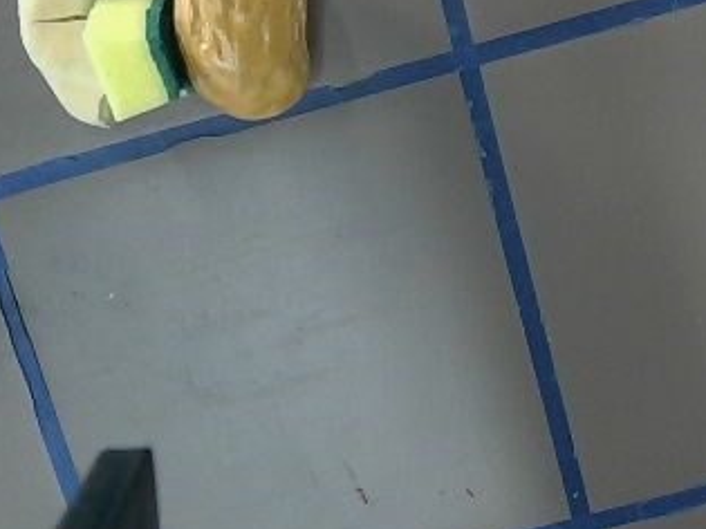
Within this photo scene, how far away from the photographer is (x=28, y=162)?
476 millimetres

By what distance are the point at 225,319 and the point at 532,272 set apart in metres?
0.145

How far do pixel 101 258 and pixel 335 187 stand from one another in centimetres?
11.3

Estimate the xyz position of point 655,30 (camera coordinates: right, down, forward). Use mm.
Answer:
(138, -107, 464)

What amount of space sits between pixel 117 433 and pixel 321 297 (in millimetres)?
117

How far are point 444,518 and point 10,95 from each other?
11.08 inches

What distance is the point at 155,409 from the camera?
0.495m

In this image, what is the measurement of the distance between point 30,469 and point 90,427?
3.6cm

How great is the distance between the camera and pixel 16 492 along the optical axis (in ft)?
1.647

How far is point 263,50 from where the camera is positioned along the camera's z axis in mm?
415

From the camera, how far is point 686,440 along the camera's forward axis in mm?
489

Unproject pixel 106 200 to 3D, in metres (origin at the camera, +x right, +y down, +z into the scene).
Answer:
(-0.113, -0.029, 0.479)

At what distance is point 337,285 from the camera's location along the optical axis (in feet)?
1.586

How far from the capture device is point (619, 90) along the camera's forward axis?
1.534 feet

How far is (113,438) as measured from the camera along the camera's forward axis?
0.497m

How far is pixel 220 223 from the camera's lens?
48.0 cm

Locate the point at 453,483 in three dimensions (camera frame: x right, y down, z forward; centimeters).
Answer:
(4.8, 10.4, 49.5)

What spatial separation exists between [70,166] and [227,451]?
0.497ft
